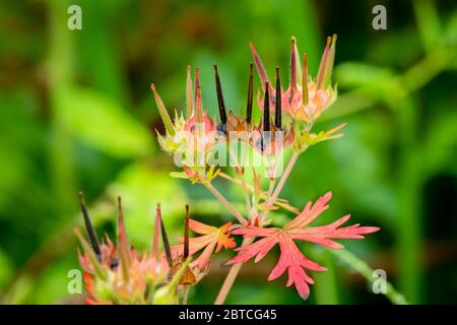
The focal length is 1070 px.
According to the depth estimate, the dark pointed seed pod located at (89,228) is 21.5 cm from the camera.
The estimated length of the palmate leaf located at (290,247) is 3.2 cm.
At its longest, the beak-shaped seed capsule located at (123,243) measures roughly 1.6 cm.
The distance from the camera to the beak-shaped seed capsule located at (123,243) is 20.4 cm.
